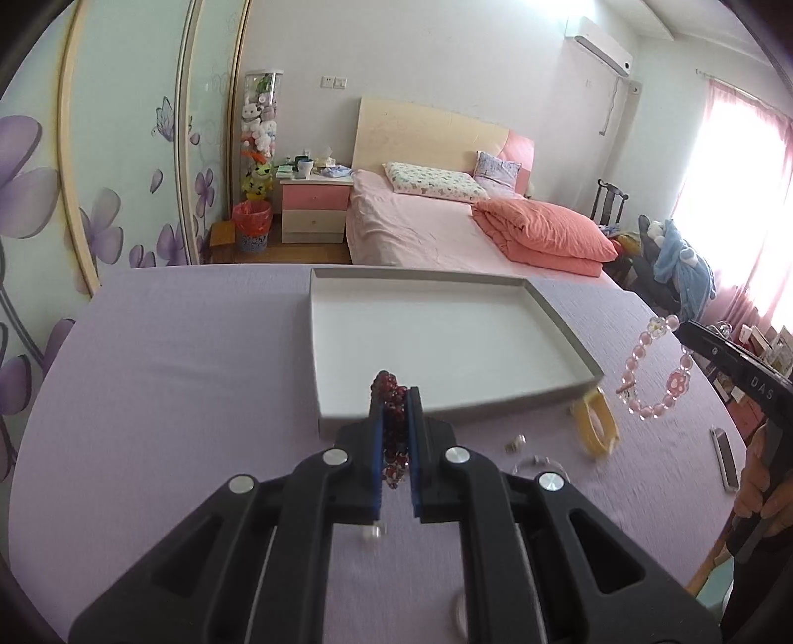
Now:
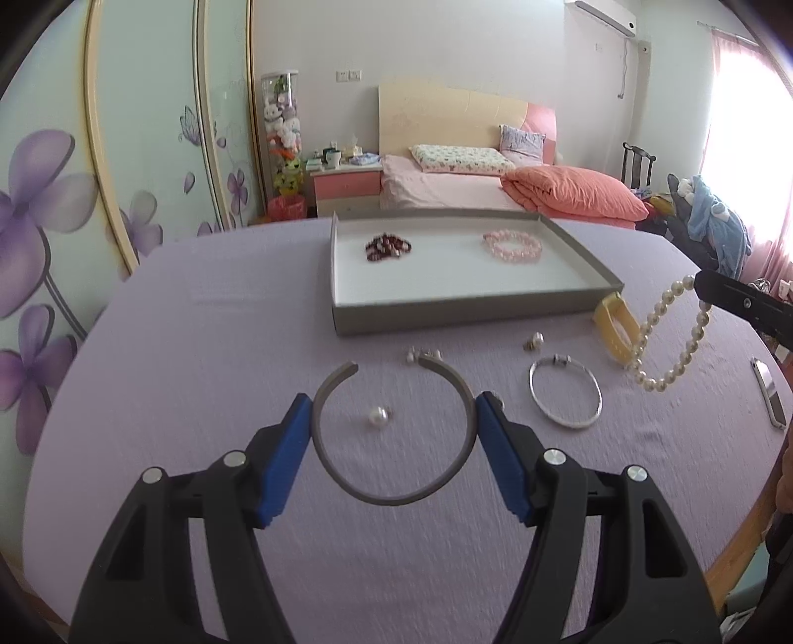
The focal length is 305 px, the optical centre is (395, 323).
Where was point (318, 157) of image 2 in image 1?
[290, 164]
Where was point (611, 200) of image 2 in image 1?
[582, 241]
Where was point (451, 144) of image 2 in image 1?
[425, 166]
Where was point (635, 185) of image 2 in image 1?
[604, 221]
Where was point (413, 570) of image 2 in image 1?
out of view
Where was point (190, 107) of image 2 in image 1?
[168, 98]
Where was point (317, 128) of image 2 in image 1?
[293, 132]
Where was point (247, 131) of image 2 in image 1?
[222, 128]
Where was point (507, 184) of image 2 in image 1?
[478, 214]
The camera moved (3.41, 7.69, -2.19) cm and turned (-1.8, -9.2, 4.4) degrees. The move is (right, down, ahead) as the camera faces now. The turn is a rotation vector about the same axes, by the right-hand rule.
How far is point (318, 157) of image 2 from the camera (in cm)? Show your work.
Match in image 1: (290, 164)
Lens distortion: too large to triangulate
Depth ≈ 187.2 cm
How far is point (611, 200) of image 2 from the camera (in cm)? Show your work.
Match in image 1: (582, 241)
Lens distortion: too large to triangulate
Depth ≈ 111.7 cm
